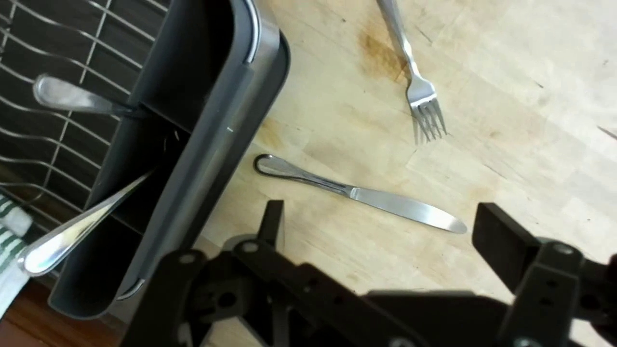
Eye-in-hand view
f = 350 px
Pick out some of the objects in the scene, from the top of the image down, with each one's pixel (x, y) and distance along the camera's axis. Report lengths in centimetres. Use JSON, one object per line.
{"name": "gray utensil holder", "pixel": [195, 68], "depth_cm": 29.2}
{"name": "silver utensil", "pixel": [50, 91], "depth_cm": 20.1}
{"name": "silver fork", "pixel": [421, 96], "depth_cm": 36.8}
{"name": "metal dish rack", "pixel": [51, 161], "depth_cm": 39.2}
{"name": "silver butter knife", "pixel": [267, 165], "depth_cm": 40.9}
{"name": "green white striped towel", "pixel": [12, 217], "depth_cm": 34.5}
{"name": "silver utensil", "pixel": [41, 256], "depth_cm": 24.8}
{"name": "green white striped towel", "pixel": [12, 279], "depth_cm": 32.3}

